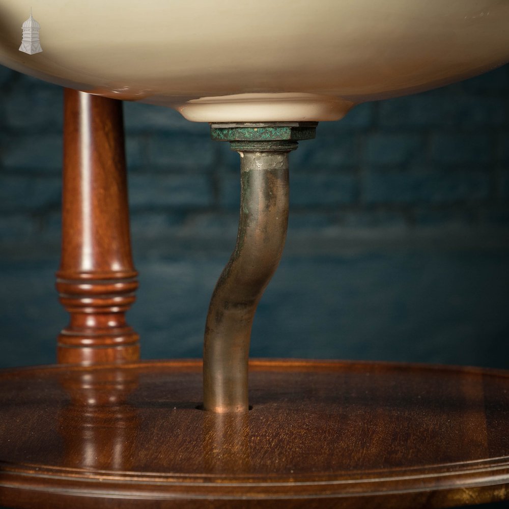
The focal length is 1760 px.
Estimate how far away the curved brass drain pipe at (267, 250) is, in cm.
114.1
